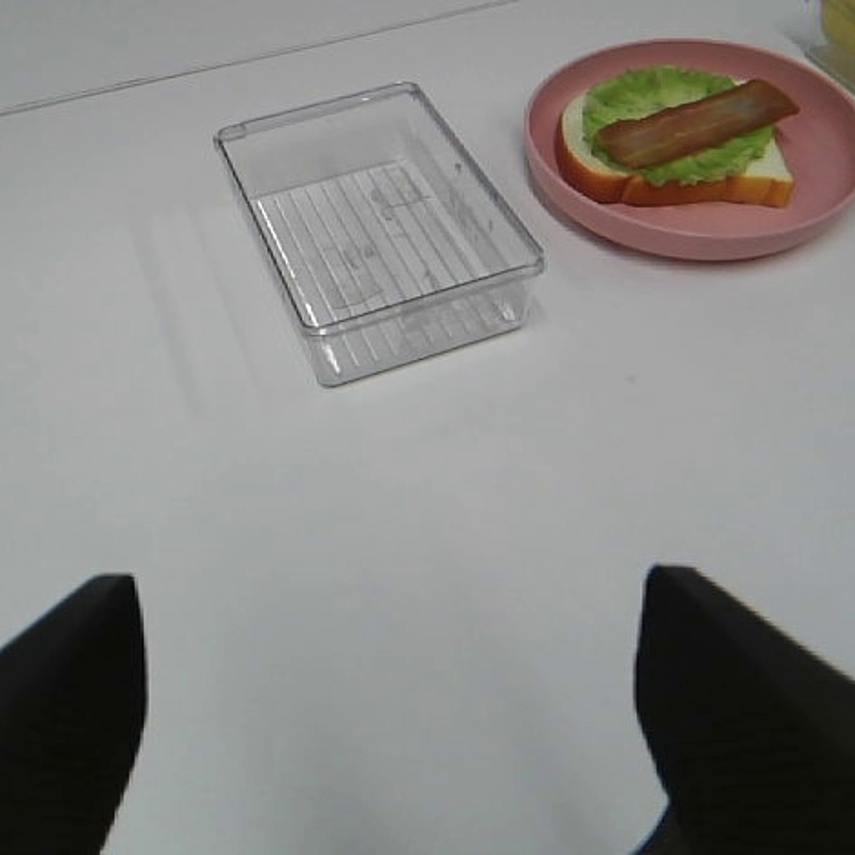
**Question:** How far does the camera sit from the bread seen at (764, 182)?
**Answer:** 53.9 cm

**Question:** The bacon strip seen at (688, 128) length?
**Answer:** 12.3 cm

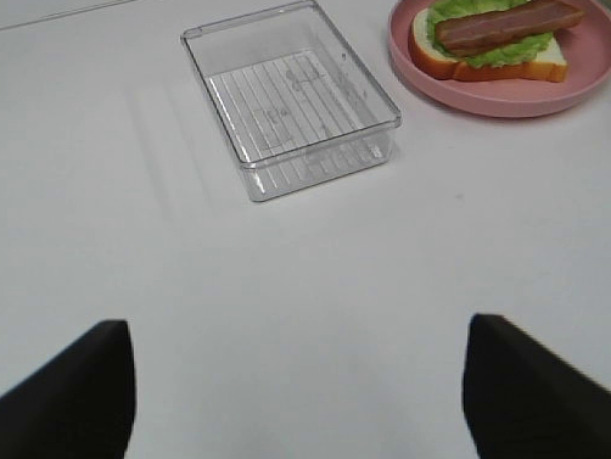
**Question:** How far does the camera sit from the lettuce?
**Answer:** 59.6 cm

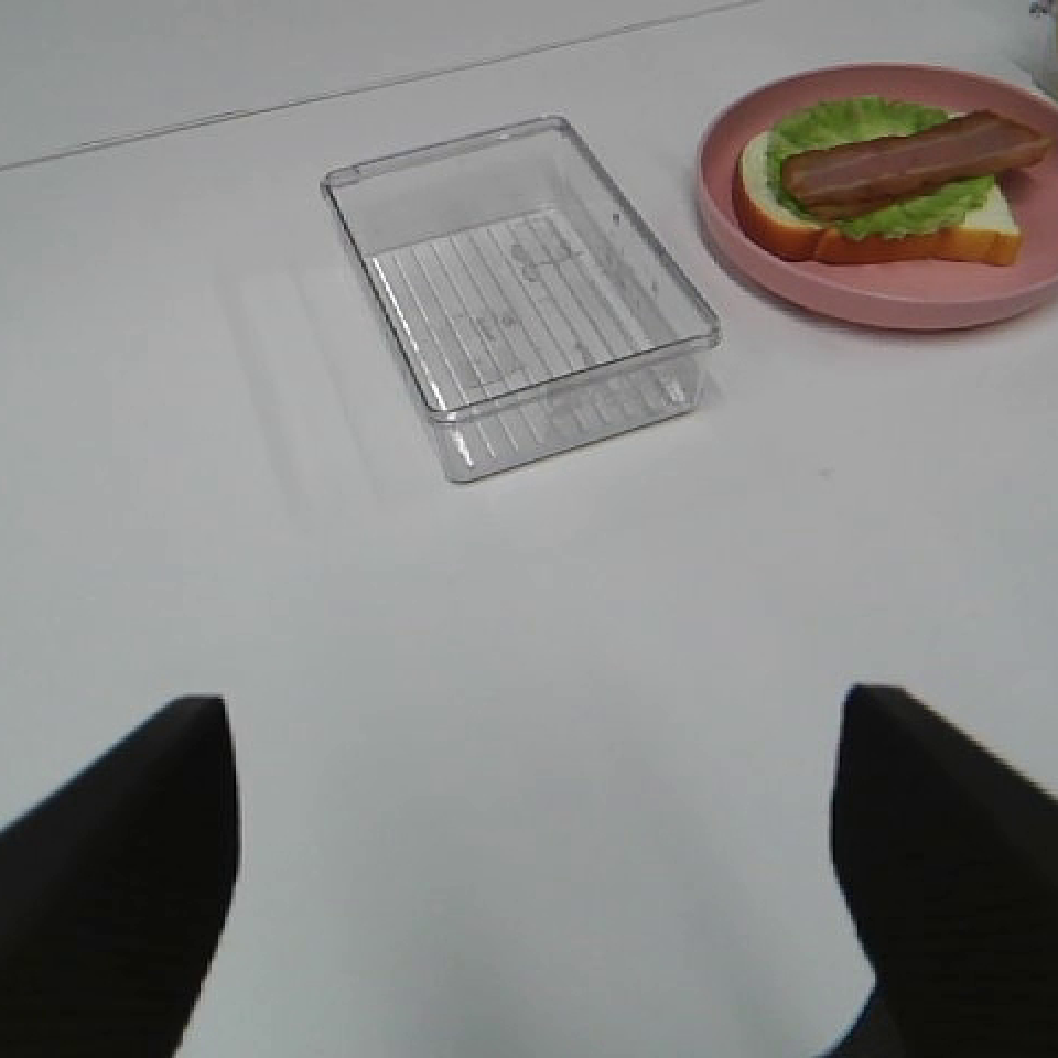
**Question:** How far does the camera sit from the bacon strip?
**Answer:** 54.9 cm

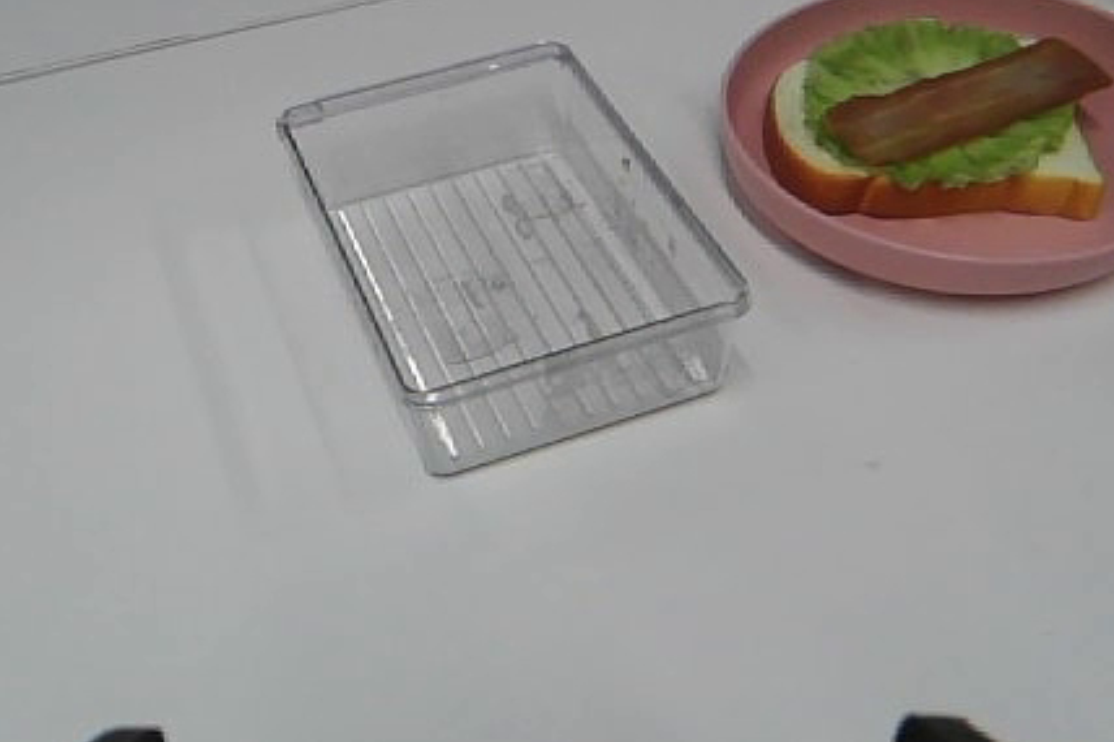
**Question:** How far does the camera sit from the bread seen at (1065, 180)?
**Answer:** 53.8 cm

